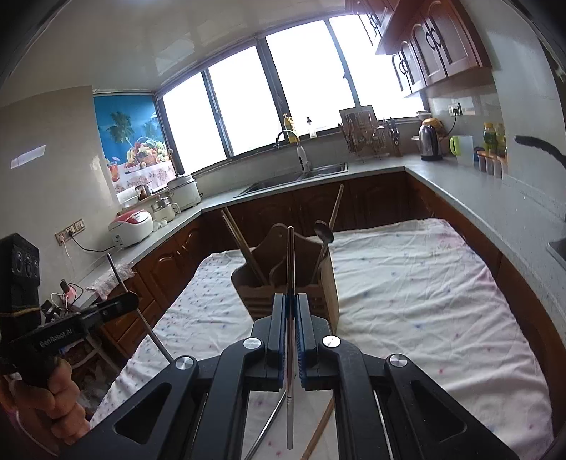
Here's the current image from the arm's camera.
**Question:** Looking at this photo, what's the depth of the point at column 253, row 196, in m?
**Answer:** Seen from the camera, the point at column 253, row 196 lies at a depth of 1.420 m.

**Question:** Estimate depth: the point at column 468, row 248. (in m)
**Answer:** Measured from the camera, the point at column 468, row 248 is 0.386 m away.

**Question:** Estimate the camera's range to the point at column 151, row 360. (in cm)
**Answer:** In this image, the depth of the point at column 151, row 360 is roughly 35.7 cm.

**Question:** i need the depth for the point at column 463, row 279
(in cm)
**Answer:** The distance between the lens and the point at column 463, row 279 is 31.4 cm.

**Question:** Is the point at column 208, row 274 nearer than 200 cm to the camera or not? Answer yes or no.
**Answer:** yes

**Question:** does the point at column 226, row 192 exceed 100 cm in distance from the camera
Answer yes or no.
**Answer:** yes

